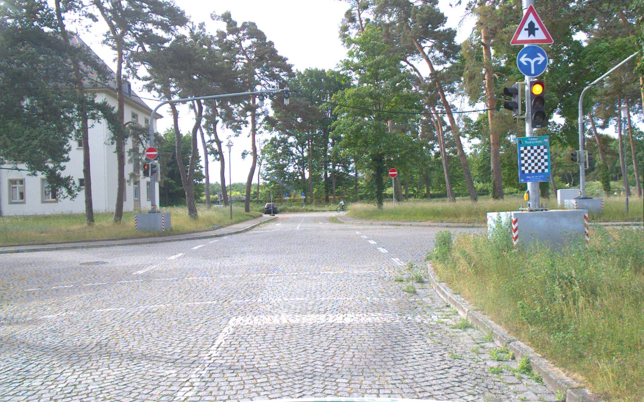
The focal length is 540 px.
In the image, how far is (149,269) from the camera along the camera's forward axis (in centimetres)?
1326

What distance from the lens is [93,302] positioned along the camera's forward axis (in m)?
9.27

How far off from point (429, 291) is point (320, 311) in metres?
2.45

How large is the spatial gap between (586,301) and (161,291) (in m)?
6.97

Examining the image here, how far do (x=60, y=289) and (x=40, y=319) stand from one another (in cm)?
311

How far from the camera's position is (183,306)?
324 inches

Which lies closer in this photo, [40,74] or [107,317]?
[107,317]

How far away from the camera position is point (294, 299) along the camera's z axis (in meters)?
8.48

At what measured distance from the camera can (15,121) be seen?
24078mm

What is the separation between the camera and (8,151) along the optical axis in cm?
2139

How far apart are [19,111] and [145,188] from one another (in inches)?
1299

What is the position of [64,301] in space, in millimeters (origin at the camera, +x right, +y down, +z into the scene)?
(-4602, 1737, 9504)

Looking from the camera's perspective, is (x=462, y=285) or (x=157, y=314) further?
(x=462, y=285)

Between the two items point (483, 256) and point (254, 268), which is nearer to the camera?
point (483, 256)

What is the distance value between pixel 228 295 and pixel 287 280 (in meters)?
1.81

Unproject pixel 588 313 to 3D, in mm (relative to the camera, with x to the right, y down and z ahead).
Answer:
(2642, 1117, 5471)

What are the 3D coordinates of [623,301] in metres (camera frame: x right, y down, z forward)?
(3.14, 1.05, 5.74)

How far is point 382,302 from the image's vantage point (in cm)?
810

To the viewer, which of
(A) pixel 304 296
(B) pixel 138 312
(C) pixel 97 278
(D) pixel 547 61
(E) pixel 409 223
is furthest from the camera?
(E) pixel 409 223

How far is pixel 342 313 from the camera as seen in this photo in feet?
24.1

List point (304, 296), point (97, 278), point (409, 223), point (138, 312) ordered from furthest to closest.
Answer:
1. point (409, 223)
2. point (97, 278)
3. point (304, 296)
4. point (138, 312)

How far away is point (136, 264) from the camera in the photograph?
14.5 meters

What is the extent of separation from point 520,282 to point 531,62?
210 inches
